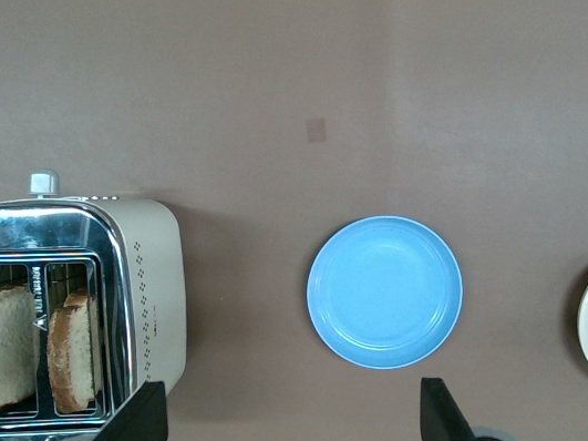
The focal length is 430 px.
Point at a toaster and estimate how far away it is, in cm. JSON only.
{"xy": [50, 243], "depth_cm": 37.3}
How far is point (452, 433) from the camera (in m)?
0.114
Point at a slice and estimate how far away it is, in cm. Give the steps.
Location: (1, 334)
Opposite edges: (2, 288), (2, 406)
Size in pixels = 406 - 288 = 118 px
Real size ≈ 10.1 cm
Depth = focal length · real size / size in pixels = 430 · 10.1 / 118 = 36.8 cm
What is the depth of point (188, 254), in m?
0.560
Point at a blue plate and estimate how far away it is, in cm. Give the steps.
Location: (384, 284)
Opposite edges: (307, 292), (462, 292)
Size in pixels = 462 - 307 = 155 px
Real size ≈ 20.0 cm
Depth = focal length · real size / size in pixels = 430 · 20.0 / 155 = 55.5 cm
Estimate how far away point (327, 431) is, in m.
0.584
